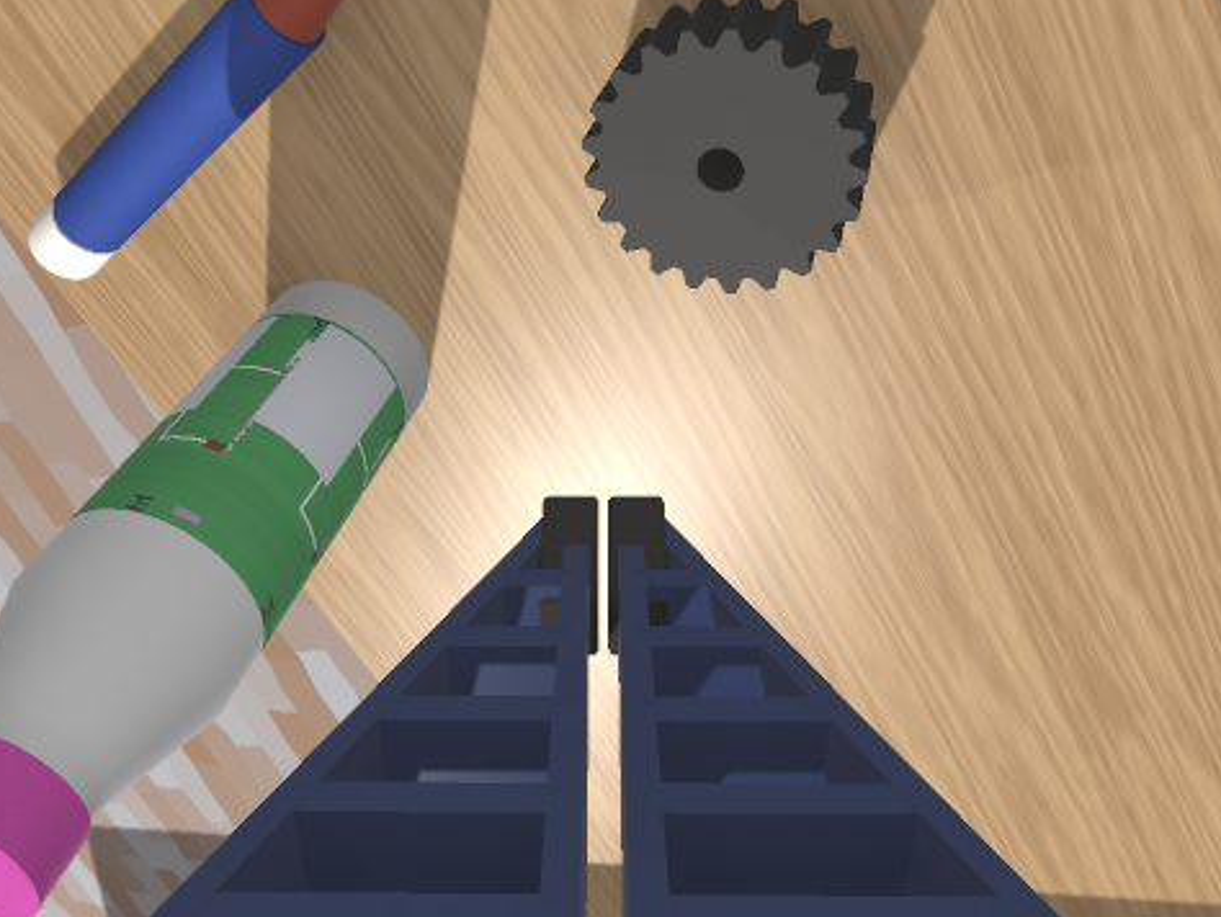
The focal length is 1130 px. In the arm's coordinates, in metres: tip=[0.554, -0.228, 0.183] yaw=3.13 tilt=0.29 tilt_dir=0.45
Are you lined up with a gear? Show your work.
Gear: at (745, 112)
Where the gripper would land: (749, 133)
Offset right in the picture ≈ -0.001 m
Offset up in the picture ≈ 0.004 m
Picture right, in the arm's axes = (cos(yaw), sin(yaw)) = (cos(3.13), sin(3.13)) = (-1.000, 0.012)
Picture up, in the arm's axes = (-sin(yaw), cos(yaw)) = (-0.012, -1.000)
Move = offset right * picture right + offset up * picture up = -0.001 * (-1.000, 0.012) + 0.004 * (-0.012, -1.000) = (0.001, -0.004) m
Target = tip + move = (0.554, -0.228) + (0.001, -0.004) = (0.555, -0.232) m
Length of the move = sqrt(0.001^2 + (-0.004)^2) = 0.004 m
Lined up (within 0.02 m)? 0.004 < 0.02, so yes
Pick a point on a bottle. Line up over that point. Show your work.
Bottle: at (153, 601)
Where the gripper would land: (749, 133)
Offset right in the picture ≈ -0.085 m
Offset up in the picture ≈ -0.063 m
Picture right, in the arm's axes = (cos(yaw), sin(yaw)) = (cos(3.13), sin(3.13)) = (-1.000, 0.012)
Picture up, in the arm's axes = (-sin(yaw), cos(yaw)) = (-0.012, -1.000)
Move = offset right * picture right + offset up * picture up = -0.085 * (-1.000, 0.012) + (-0.063) * (-0.012, -1.000) = (0.086, 0.062) m
Target = tip + move = (0.554, -0.228) + (0.086, 0.062) = (0.640, -0.166) m
Length of the move = sqrt(0.086^2 + 0.062^2) = 0.106 m
Lined up to begin with (within 0.02 m)? 0.106 >= 0.02, so no
